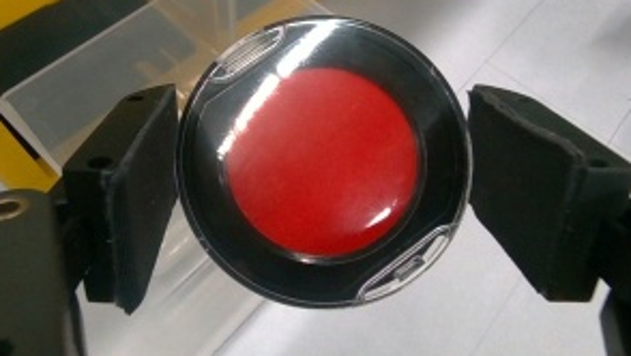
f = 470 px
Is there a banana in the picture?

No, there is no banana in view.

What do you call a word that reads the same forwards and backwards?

A palindrome

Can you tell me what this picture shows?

A black gripper holds a shiny round object between its two fingers, above a pale surface with a clear plastic container.

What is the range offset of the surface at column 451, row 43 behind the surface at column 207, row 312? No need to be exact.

10 cm

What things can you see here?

There is a round black object with a red centre, two black gripper fingers, a clear plastic container, something yellow, and a pale tiled surface.

